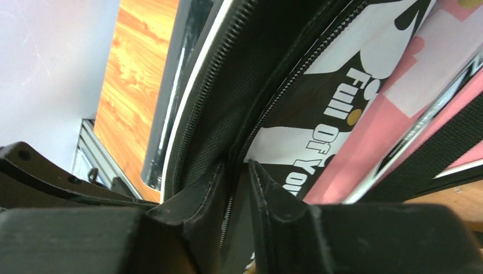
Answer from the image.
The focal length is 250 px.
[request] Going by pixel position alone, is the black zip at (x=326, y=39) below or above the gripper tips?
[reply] above
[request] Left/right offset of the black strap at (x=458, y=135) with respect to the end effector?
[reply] right 13.1 centimeters
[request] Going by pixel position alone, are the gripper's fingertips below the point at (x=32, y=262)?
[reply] no
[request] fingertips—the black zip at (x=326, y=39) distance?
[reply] 8.6 centimeters
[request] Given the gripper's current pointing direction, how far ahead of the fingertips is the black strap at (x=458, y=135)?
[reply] 0.7 centimeters
